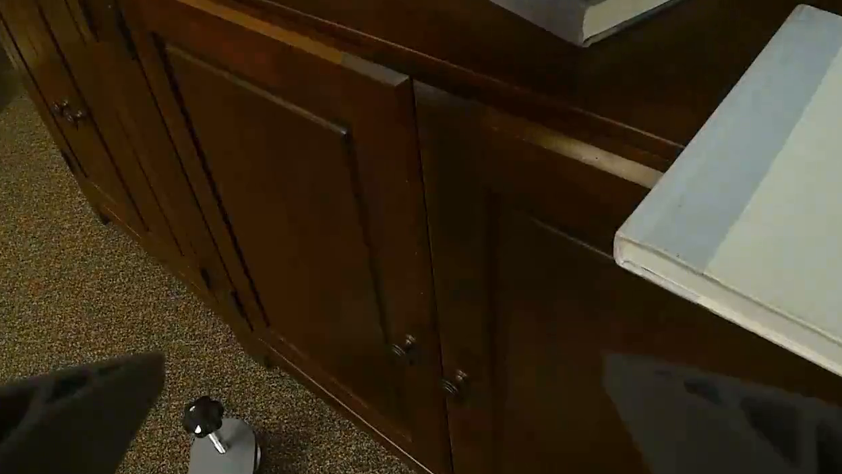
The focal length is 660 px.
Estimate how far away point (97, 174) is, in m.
1.221
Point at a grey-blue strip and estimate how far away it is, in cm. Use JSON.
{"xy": [721, 167], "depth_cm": 28.9}
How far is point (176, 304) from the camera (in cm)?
130.9
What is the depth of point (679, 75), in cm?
37.8
